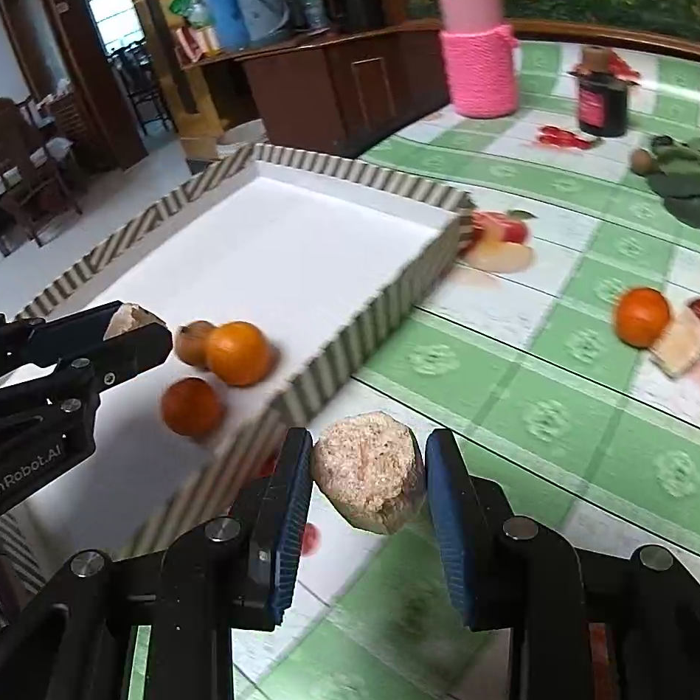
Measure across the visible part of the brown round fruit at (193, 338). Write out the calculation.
True size ≈ 2.6 cm
Edge pixels: (188, 364), (197, 320)
Size in pixels = √((197 − 188)² + (364 − 320)²) = 45 px
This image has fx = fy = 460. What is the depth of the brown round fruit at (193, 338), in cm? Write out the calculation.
Distance = focal length × true size ÷ size in pixels = 460 × 2.6 ÷ 45 = 26.6 cm
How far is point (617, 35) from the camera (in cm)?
83.5
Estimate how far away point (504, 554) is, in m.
0.07
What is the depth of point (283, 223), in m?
0.35
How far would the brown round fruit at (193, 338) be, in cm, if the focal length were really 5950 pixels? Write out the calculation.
Distance = focal length × true size ÷ size in pixels = 5950 × 2.6 ÷ 45 = 343.8 cm
